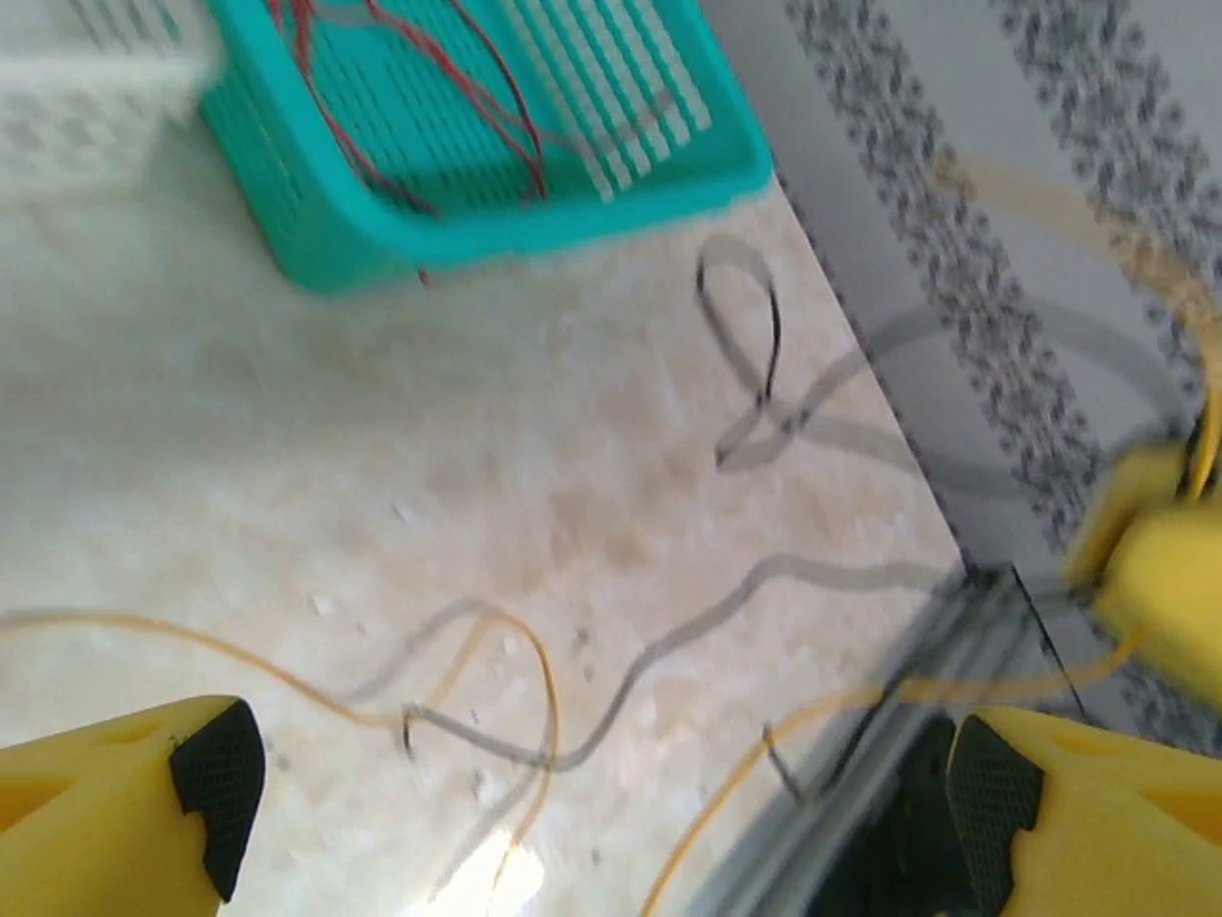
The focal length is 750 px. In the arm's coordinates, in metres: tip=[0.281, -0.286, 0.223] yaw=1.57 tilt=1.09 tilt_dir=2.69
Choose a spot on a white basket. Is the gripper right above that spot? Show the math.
White basket: at (96, 71)
Going straight down, the gripper lands at: (189, 795)
Gap right in the picture ≈ -0.086 m
Gap up in the picture ≈ 0.176 m
Picture right, in the arm's axes = (cos(yaw), sin(yaw)) = (cos(1.57), sin(1.57)) = (0.001, 1.000)
Picture up, in the arm's axes = (-sin(yaw), cos(yaw)) = (-1.000, 0.001)
Move = gap right × picture right + gap up × picture up = -0.086 × (0.001, 1.000) + 0.176 × (-1.000, 0.001) = (-0.176, -0.086) m
New position = tip + move = (0.281, -0.286) + (-0.176, -0.086) = (0.105, -0.372) m
Distance to move = √((-0.176)² + (-0.086)²) = 0.196 m
Lined up (within 0.02 m)? 0.196 ≥ 0.02, so no
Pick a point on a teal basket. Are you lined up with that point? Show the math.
Teal basket: at (631, 77)
Going straight down, the gripper lands at: (189, 795)
Gap right in the picture ≈ 0.120 m
Gap up in the picture ≈ 0.361 m
Picture right, in the arm's axes = (cos(yaw), sin(yaw)) = (cos(1.57), sin(1.57)) = (0.001, 1.000)
Picture up, in the arm's axes = (-sin(yaw), cos(yaw)) = (-1.000, 0.001)
Move = gap right × picture right + gap up × picture up = 0.120 × (0.001, 1.000) + 0.361 × (-1.000, 0.001) = (-0.361, 0.120) m
New position = tip + move = (0.281, -0.286) + (-0.361, 0.120) = (-0.080, -0.166) m
Distance to move = √((-0.361)² + 0.120²) = 0.380 m
Lined up (within 0.02 m)? 0.380 ≥ 0.02, so no
